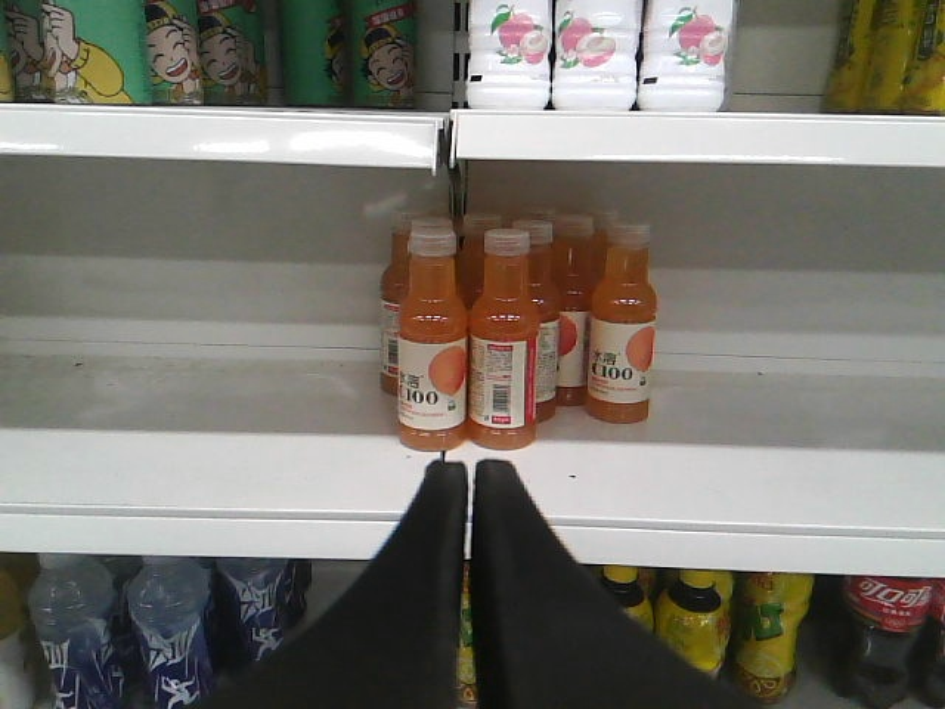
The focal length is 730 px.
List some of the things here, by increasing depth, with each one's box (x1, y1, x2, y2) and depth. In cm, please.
- green chip can: [41, 0, 151, 105]; 49.0 cm
- white bottle: [638, 0, 737, 112]; 52.4 cm
- white bottle: [467, 0, 552, 111]; 52.6 cm
- white bottle: [552, 0, 642, 111]; 52.6 cm
- green chip can: [145, 0, 204, 105]; 56.4 cm
- orange juice bottle: [399, 220, 468, 452]; 62.7 cm
- orange juice bottle: [468, 229, 540, 451]; 63.1 cm
- green chip can: [198, 0, 266, 105]; 65.2 cm
- orange juice bottle: [458, 213, 502, 309]; 68.3 cm
- orange juice bottle: [512, 220, 560, 422]; 69.1 cm
- orange juice bottle: [586, 223, 657, 422]; 69.2 cm
- green chip can: [350, 0, 416, 108]; 69.7 cm
- green chip can: [281, 0, 346, 106]; 71.4 cm
- dark cola bottle: [840, 576, 932, 709]; 72.1 cm
- orange juice bottle: [552, 214, 594, 406]; 73.0 cm
- orange juice bottle: [379, 211, 421, 396]; 74.8 cm
- orange juice bottle: [591, 210, 619, 287]; 76.7 cm

